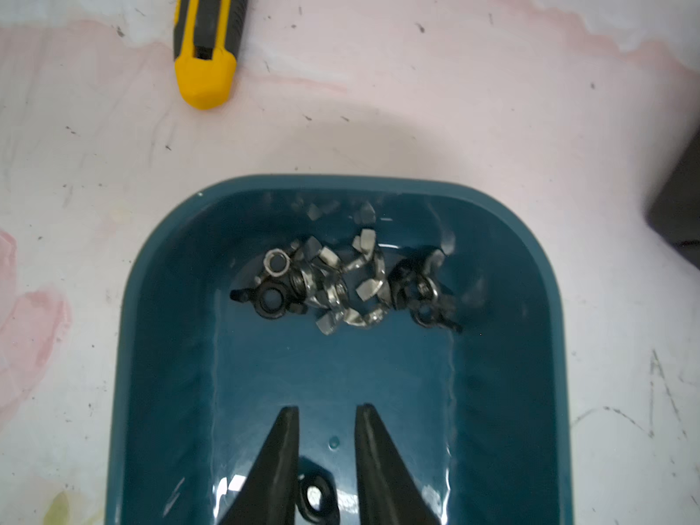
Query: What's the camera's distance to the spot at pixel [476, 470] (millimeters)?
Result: Estimated at 159mm.
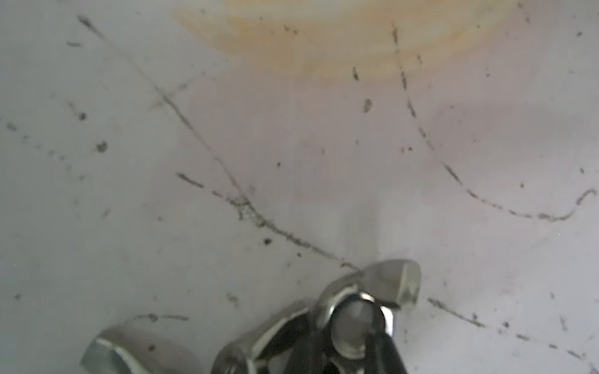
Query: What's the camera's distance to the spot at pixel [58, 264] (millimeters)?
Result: Estimated at 94mm.
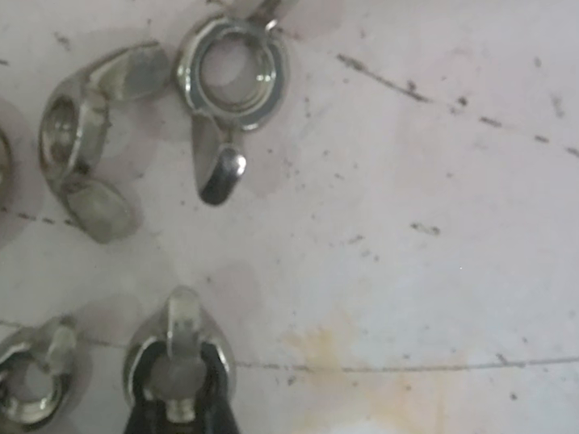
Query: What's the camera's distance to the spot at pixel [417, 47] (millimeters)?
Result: Estimated at 109mm.
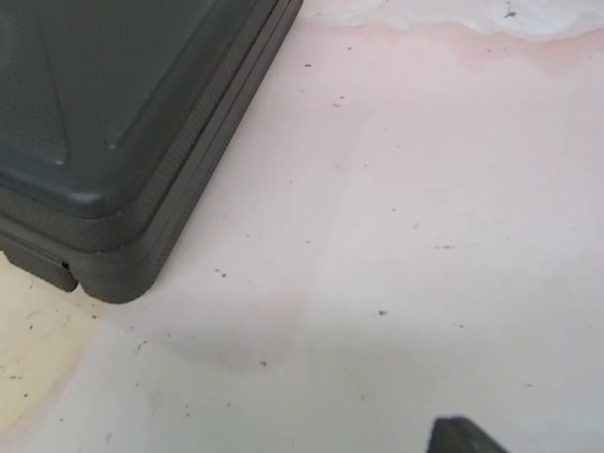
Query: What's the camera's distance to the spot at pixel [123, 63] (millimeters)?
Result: Estimated at 155mm.
